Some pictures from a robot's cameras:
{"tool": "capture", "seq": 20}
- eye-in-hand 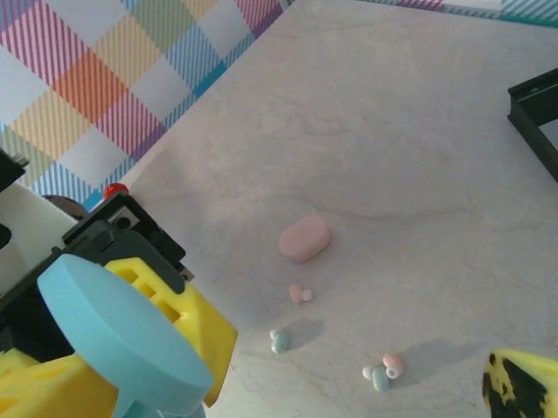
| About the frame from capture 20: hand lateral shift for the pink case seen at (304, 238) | right 11 millimeters |
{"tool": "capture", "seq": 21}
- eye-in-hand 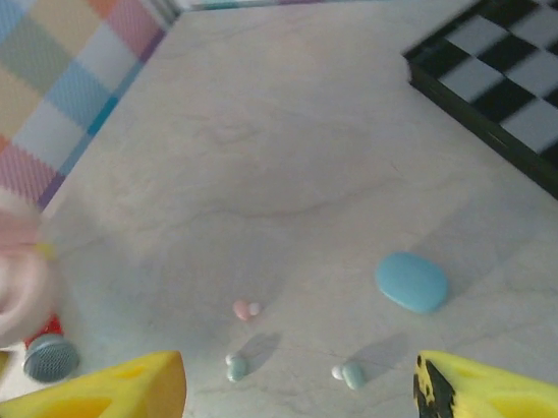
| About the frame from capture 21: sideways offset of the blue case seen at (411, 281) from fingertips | right 94 millimeters |
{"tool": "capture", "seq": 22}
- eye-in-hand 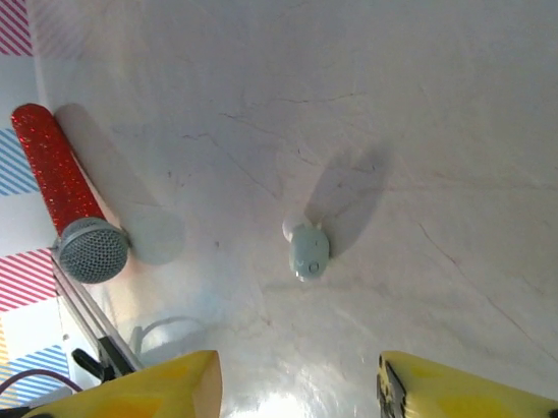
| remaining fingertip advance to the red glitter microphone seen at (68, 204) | 231 millimeters |
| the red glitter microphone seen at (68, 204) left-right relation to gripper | left |
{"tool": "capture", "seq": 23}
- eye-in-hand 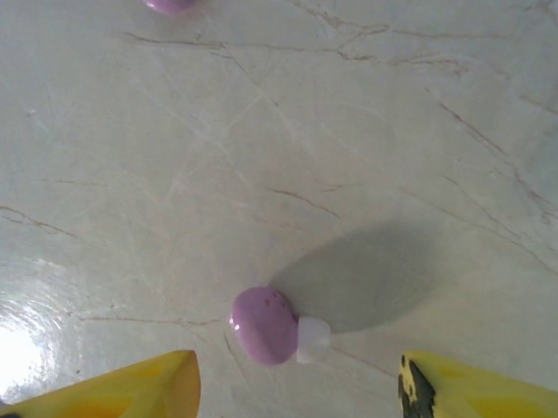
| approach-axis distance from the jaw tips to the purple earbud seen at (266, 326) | 12 millimeters |
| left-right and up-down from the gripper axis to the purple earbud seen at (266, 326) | left 8 millimeters and up 3 millimeters |
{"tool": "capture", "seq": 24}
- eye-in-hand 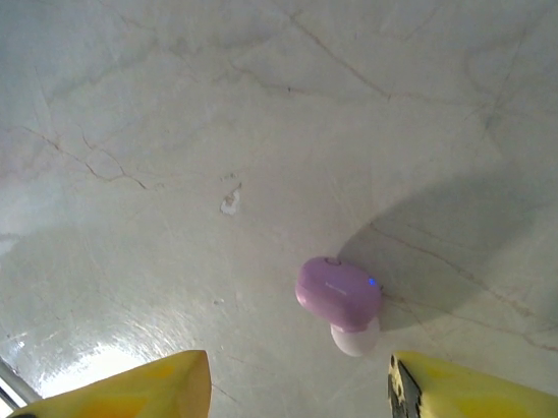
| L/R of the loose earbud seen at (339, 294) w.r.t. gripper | right |
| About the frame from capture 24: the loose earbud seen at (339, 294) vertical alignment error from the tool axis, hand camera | up 13 millimeters |
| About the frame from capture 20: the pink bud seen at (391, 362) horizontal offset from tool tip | right 86 millimeters |
